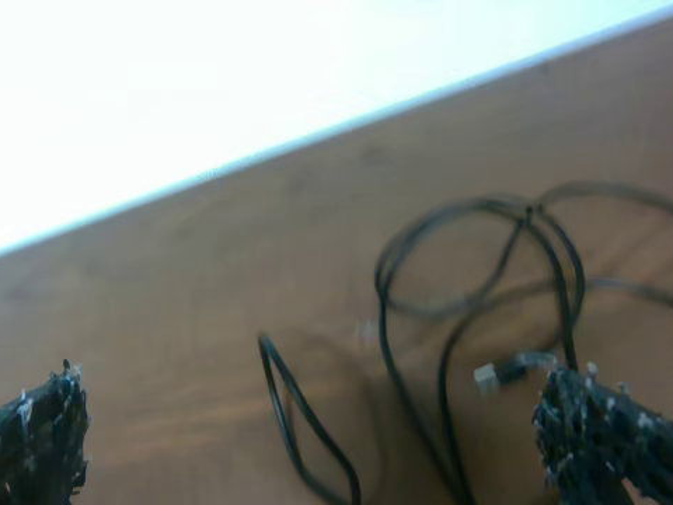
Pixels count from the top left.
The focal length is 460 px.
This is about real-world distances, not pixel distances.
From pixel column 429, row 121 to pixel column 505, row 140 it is 97 mm.
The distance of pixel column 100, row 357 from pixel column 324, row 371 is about 204 mm.
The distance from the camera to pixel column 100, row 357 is 378 mm.
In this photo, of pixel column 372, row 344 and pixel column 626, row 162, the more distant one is pixel column 626, row 162.
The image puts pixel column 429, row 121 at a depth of 533 mm.
